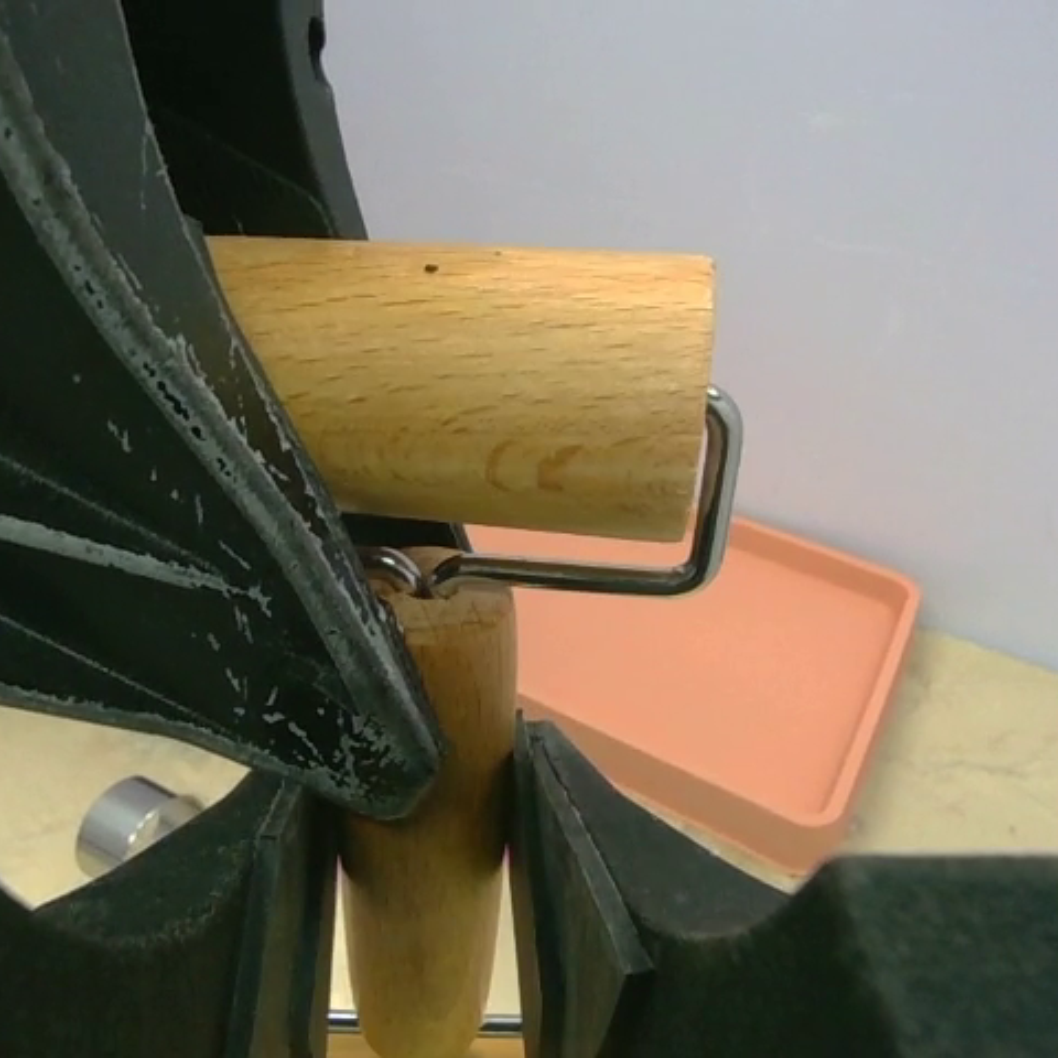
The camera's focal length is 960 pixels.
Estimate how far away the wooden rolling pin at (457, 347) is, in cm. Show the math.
Actual size ≈ 2.8 cm
Edges: (450, 520), (462, 247)
Size in the image = √((462 − 450)² + (520 − 247)²) = 273 px
Distance = focal length × actual size / size in the image = 960 × 2.8 / 273 = 9.8 cm
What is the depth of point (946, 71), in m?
0.48
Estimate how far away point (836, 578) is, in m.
0.64
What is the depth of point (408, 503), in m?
0.10
